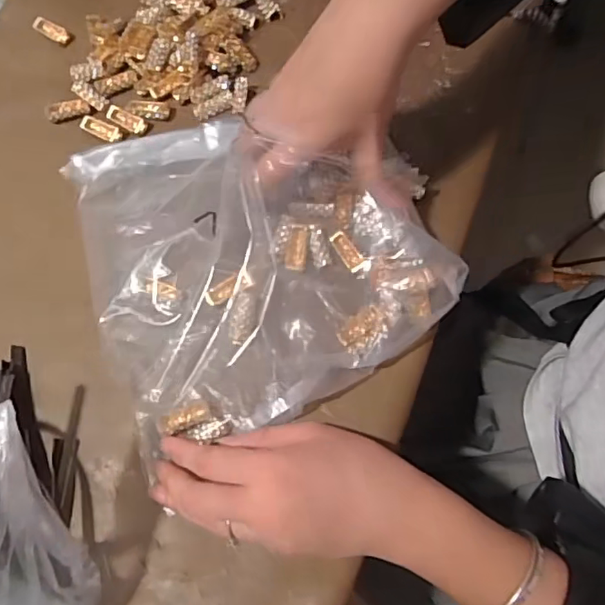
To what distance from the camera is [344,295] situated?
397 millimetres

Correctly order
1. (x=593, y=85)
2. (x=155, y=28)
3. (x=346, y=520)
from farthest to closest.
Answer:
(x=593, y=85), (x=155, y=28), (x=346, y=520)

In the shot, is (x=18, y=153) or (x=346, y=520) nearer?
(x=346, y=520)

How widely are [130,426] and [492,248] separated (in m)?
1.063

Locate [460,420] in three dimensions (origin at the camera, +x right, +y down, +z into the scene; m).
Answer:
(0.151, 0.113, 0.524)

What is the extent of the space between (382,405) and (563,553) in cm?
14.1

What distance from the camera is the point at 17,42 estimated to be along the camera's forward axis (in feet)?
1.655

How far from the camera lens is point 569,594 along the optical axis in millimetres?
319

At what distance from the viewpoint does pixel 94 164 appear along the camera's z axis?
428mm

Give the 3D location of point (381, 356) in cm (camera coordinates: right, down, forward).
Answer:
(5.3, 3.6, 36.8)

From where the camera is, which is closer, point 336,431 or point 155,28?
point 336,431

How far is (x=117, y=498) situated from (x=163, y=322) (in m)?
0.117

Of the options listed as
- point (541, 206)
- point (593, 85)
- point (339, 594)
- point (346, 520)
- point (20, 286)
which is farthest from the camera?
point (541, 206)

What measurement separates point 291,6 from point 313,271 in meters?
0.276

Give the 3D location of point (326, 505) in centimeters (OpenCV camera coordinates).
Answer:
(1.3, 11.2, 30.3)

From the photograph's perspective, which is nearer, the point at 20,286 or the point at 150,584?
the point at 150,584

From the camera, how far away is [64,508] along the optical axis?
345 millimetres

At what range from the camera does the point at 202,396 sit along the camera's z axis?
37.8cm

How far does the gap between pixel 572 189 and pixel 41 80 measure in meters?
1.127

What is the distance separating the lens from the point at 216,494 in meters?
0.312

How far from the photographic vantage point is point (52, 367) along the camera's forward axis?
389 millimetres

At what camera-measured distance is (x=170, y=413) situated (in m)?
0.368

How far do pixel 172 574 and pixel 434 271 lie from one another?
0.259 metres
